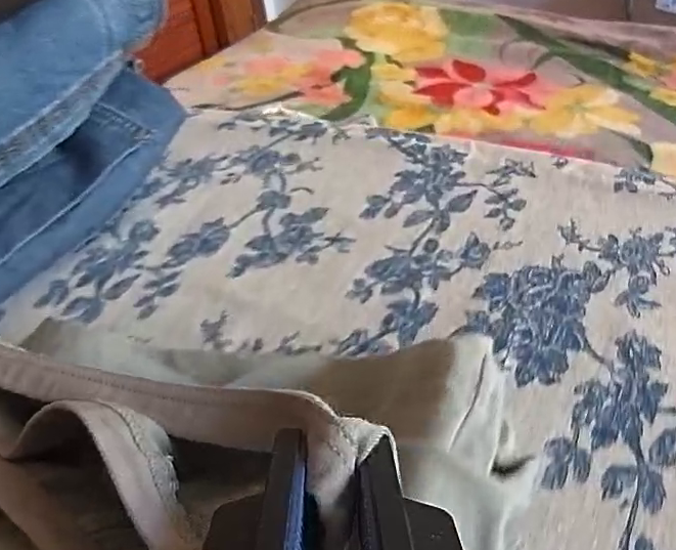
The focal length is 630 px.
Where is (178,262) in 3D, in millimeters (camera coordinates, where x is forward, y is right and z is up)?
(276, -71, 6)

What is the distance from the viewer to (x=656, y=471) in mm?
170

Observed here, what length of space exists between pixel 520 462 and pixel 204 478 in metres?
0.097

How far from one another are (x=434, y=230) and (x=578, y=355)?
8.8 cm

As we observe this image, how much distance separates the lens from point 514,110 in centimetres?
90.2

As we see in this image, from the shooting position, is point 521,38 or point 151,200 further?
point 521,38

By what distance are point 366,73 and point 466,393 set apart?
0.940 m

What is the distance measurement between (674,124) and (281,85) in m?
0.616

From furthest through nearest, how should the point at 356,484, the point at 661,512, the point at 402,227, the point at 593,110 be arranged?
the point at 593,110, the point at 402,227, the point at 661,512, the point at 356,484

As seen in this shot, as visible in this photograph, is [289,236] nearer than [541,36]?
Yes

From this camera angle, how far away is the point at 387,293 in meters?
0.244

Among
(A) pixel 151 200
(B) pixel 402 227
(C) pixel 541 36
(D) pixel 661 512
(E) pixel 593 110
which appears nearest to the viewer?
(D) pixel 661 512

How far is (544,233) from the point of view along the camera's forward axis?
0.846ft

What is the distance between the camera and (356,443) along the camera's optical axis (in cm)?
10.9

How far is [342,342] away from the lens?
22.9 cm

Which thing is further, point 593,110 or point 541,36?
point 541,36

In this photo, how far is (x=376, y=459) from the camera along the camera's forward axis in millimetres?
105

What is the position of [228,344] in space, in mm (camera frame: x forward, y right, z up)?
(235, -41, -26)

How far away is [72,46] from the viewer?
0.255 meters

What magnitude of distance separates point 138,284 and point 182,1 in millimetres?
1070

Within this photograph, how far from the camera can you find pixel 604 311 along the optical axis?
0.723 feet

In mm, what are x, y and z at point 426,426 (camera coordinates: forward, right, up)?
(145, 21, -36)

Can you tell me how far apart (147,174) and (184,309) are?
0.297 ft
